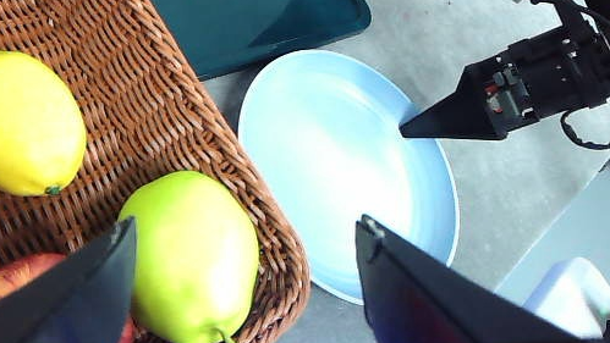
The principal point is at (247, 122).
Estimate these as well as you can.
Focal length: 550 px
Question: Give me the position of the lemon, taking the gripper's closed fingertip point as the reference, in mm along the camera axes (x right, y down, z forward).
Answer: (-105, -26, 125)

